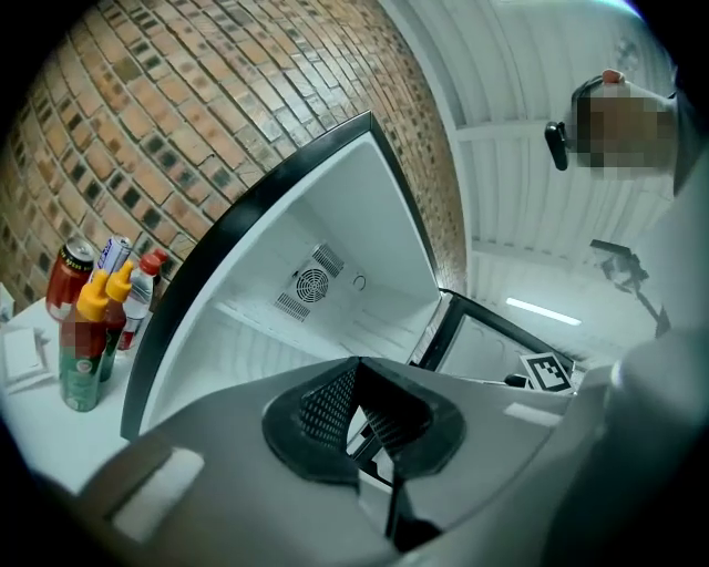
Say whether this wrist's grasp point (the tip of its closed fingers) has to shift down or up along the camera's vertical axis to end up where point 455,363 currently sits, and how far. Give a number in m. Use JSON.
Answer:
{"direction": "down", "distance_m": 0.125}

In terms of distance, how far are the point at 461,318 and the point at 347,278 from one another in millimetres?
297

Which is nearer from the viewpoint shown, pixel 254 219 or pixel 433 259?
pixel 254 219

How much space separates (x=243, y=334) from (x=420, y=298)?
0.42 meters

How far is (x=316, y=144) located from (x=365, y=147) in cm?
7.1

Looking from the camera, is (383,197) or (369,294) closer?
(383,197)

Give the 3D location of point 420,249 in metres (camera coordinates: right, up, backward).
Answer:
(0.110, 0.051, -0.274)

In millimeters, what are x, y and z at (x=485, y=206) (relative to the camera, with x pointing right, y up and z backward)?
(1519, 860, -1584)

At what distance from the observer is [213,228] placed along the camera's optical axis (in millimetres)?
92

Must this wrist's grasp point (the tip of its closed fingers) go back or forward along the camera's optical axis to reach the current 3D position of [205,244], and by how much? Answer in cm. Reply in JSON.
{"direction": "back", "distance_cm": 1.9}

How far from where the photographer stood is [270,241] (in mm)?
301

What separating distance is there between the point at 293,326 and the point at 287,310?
0.04 meters

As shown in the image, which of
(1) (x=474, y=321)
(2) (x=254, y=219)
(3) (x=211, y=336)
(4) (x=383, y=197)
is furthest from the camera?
(1) (x=474, y=321)

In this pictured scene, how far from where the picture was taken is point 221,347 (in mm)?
273

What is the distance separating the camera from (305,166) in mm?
122

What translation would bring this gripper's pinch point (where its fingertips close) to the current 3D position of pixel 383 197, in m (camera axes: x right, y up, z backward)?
(0.031, 0.169, -0.110)

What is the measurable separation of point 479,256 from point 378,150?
2.58 m

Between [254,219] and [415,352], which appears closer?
[254,219]

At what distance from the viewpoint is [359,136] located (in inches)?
5.72

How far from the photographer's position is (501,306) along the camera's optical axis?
9.356ft

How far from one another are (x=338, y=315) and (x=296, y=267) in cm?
18.5

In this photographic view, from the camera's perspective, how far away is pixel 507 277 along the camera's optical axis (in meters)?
2.17

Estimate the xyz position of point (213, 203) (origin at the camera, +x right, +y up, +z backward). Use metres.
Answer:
(-0.337, 0.180, -0.303)

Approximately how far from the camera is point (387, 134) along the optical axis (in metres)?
0.57

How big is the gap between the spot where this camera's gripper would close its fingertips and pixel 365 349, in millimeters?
323

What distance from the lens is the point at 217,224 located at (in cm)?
9.3

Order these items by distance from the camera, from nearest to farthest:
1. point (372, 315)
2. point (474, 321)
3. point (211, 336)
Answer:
point (211, 336), point (474, 321), point (372, 315)
